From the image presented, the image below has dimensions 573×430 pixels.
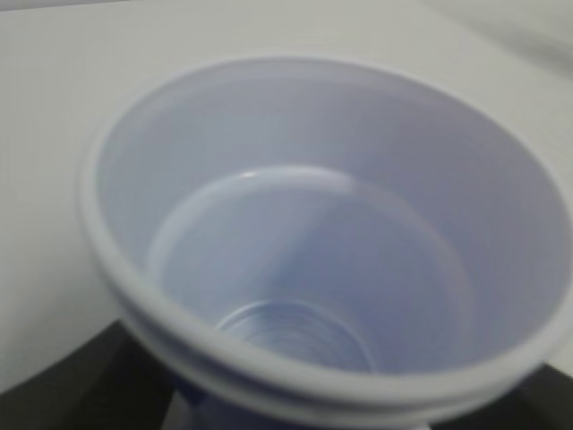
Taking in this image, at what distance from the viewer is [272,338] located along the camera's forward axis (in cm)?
13.8

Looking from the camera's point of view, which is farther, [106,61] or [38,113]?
[106,61]

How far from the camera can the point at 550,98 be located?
0.923ft

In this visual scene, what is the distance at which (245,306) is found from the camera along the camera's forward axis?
0.142 meters

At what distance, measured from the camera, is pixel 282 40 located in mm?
303

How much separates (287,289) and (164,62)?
178 millimetres

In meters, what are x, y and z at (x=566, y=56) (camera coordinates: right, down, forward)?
(0.211, -0.108, 0.334)

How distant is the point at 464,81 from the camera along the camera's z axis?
288 mm

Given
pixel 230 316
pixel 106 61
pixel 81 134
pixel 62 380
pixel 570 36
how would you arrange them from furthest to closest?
pixel 570 36 > pixel 106 61 > pixel 81 134 > pixel 230 316 > pixel 62 380

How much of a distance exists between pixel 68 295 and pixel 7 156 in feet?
0.270

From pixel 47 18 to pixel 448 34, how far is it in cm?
28.5

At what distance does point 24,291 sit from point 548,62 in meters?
0.354

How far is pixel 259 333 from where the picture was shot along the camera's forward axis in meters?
0.138

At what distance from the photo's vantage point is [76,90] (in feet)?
0.762

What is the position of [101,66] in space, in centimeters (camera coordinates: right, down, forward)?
(-10.5, -7.6, 25.1)

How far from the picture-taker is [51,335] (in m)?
0.134

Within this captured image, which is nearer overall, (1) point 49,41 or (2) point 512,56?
(1) point 49,41
